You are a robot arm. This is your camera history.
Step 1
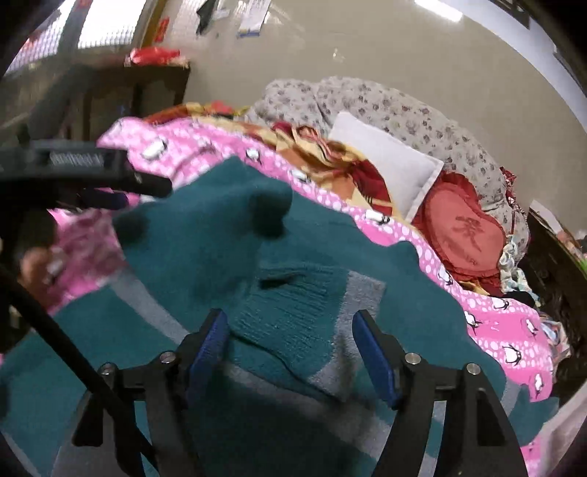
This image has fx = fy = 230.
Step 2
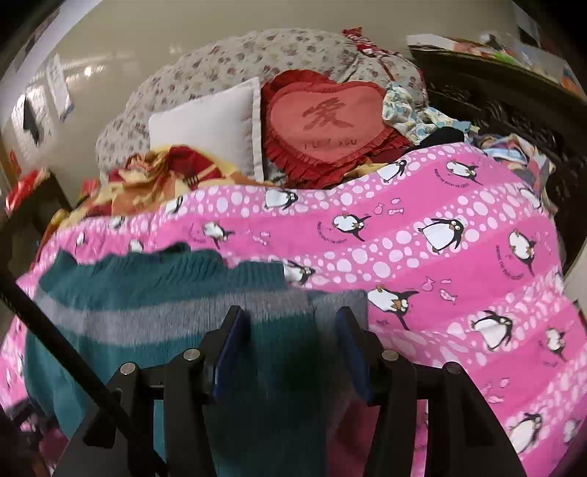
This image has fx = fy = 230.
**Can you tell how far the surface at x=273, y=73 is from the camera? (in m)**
0.521

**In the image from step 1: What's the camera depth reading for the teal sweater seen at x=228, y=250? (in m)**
0.157

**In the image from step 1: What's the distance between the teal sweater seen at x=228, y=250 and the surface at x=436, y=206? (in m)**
0.697

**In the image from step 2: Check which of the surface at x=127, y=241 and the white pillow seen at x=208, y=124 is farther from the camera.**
white pillow seen at x=208, y=124

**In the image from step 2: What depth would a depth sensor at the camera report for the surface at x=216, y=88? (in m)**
0.543

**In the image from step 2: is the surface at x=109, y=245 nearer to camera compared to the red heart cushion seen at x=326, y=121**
Yes.

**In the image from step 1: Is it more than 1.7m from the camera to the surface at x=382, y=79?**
No.

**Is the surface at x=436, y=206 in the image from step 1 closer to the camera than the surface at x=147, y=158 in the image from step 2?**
No.

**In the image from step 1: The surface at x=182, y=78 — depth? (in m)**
1.182

